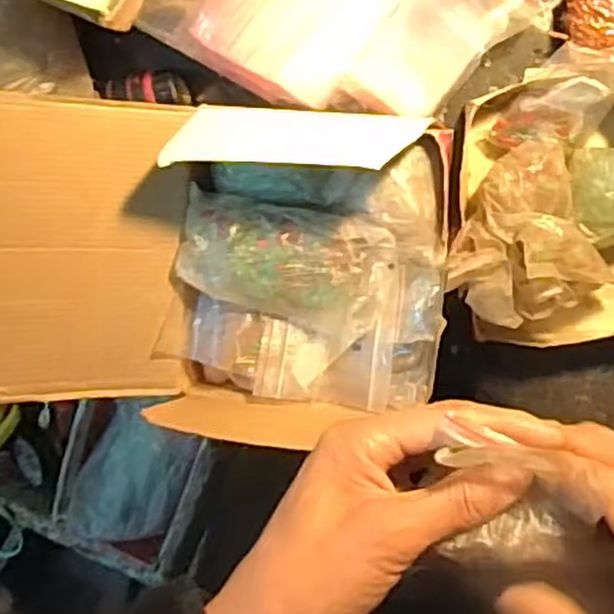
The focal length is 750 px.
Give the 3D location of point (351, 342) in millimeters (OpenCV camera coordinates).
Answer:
(31, 22, 501)

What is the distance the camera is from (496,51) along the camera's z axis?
1.654 ft

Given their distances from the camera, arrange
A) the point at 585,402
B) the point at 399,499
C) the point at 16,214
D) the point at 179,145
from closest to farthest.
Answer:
1. the point at 399,499
2. the point at 179,145
3. the point at 16,214
4. the point at 585,402

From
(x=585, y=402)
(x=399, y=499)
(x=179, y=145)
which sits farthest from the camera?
(x=585, y=402)

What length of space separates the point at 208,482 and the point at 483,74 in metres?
0.472

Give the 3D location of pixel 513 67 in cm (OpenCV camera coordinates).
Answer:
(14.7, -17.2, 50.8)

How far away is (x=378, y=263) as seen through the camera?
1.534ft

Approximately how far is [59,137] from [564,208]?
0.315 meters

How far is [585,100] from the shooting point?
45.5cm

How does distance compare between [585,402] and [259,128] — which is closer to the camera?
[259,128]

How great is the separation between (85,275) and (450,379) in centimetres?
25.9

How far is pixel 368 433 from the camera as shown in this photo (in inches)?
13.82

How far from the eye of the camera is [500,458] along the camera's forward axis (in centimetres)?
31.4

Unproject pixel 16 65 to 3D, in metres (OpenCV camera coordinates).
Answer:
(-0.181, -0.158, 0.515)

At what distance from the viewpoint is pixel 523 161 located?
465mm

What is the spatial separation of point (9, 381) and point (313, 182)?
0.711ft

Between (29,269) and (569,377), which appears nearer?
(29,269)

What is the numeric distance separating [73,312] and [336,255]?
0.169 meters

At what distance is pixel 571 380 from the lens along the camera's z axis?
0.555 m

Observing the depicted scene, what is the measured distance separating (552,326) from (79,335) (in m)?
0.316

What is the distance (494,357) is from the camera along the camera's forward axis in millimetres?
562

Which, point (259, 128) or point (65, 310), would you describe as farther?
point (65, 310)

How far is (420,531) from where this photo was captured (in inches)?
12.73
